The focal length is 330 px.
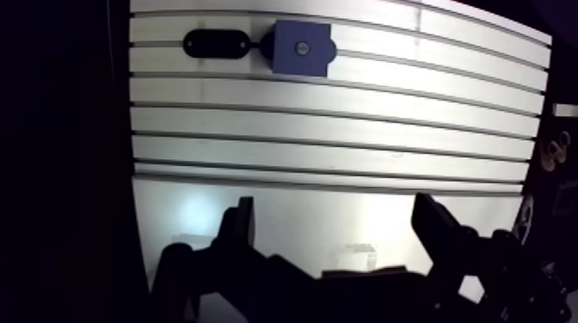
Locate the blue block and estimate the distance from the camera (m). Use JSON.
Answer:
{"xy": [279, 63], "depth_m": 0.425}

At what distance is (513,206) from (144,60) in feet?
2.542

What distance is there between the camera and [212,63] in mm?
490

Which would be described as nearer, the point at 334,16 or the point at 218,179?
the point at 334,16

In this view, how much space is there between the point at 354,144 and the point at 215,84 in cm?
24.9

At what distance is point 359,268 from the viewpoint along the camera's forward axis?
0.620 meters

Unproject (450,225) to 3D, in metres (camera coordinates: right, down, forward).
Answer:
(0.078, 0.027, 0.133)

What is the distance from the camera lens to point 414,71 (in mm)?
496

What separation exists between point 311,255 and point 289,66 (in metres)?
0.355

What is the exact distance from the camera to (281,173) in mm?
557

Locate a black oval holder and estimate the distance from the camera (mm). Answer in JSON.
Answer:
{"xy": [216, 44], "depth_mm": 468}

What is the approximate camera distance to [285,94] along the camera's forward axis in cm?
50.9

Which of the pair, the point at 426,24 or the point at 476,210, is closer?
the point at 426,24

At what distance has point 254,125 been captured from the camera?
1.730 feet

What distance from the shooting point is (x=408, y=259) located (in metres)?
0.615

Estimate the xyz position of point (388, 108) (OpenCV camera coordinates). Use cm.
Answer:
(18.4, -9.3, 51.8)

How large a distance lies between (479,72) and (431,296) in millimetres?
560

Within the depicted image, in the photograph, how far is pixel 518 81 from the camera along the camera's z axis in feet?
1.626

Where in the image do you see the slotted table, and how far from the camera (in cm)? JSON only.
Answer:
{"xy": [344, 150], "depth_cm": 54.3}

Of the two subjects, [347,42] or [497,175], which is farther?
[497,175]
